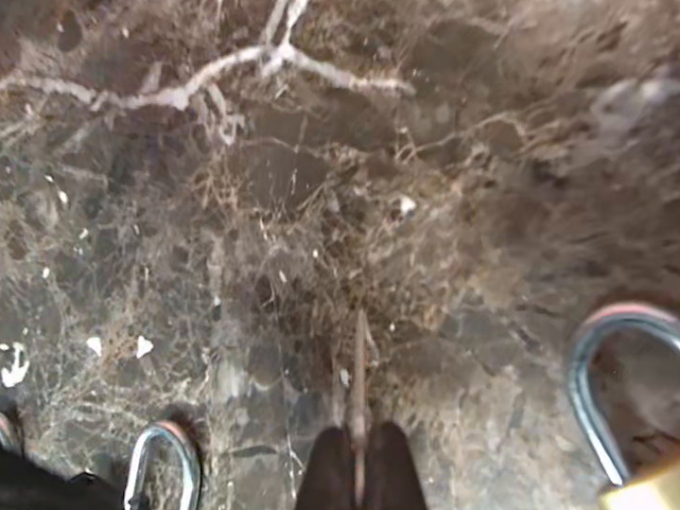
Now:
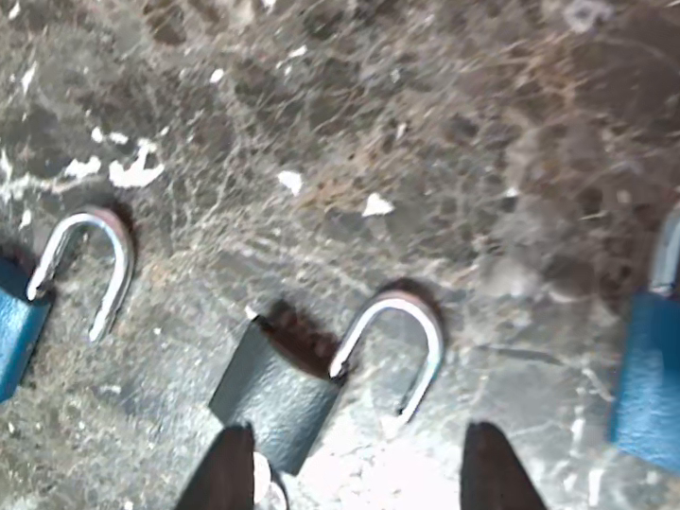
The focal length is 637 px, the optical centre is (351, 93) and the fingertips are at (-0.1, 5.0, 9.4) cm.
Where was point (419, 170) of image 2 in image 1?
[162, 304]
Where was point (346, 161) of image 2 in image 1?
[121, 314]
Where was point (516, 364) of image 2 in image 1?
[248, 463]
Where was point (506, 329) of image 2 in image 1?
[235, 431]
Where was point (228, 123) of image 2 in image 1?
[56, 309]
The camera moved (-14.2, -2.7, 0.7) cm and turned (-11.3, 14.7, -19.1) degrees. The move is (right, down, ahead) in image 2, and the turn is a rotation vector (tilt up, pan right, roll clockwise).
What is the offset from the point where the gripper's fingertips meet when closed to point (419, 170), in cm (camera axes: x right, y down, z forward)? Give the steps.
In image 1: (162, 304)
Lens distortion: small
With the camera's turn undone = (162, 304) rotated by (11.3, -14.7, 19.1) degrees = (-67, 84)
Parallax in x = -67 − 419 = -486 px
Pixels from centre = -67 − 351 = -418 px
Depth = (focal length × move right − pixels from centre × move ahead) / parallax = (637 × (-14.2) − (-418) × 0.7) / (-486) = (-9045.4 − (-292.6)) / (-486) = -8752.8 / (-486) = 18.0 cm
Right of the camera ≈ 1.9 cm
Down from the camera ≈ 2.0 cm
Offset = (right, down, depth) − fingertips = (1.9, 2.0, 18.0) − (-0.1, 5.0, 9.4) = (2.0, -3.0, 8.6) cm
Between the fingers? no
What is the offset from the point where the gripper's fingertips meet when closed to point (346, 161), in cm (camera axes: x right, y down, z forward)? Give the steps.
In image 1: (121, 314)
Lens distortion: small
With the camera's turn undone = (121, 314) rotated by (11.3, -14.7, 19.1) degrees = (-120, 80)
Parallax in x = -120 − 346 = -466 px
Pixels from centre = -120 − 351 = -471 px
Depth = (focal length × move right − pixels from centre × move ahead) / parallax = (637 × (-14.2) − (-471) × 0.7) / (-466) = (-9045.4 − (-329.7)) / (-466) = -8715.7 / (-466) = 18.7 cm
Right of the camera = (x − centre x) × depth / focal length = (346 − 351) × 18.7 / 637 = -0.1 cm
Down from the camera = (y − centre y) × depth / focal length = (161 − 93) × 18.7 / 637 = 2.0 cm
Offset = (right, down, depth) − fingertips = (-0.1, 2.0, 18.7) − (-0.1, 5.0, 9.4) = (0.0, -3.0, 9.3) cm
Between the fingers? no
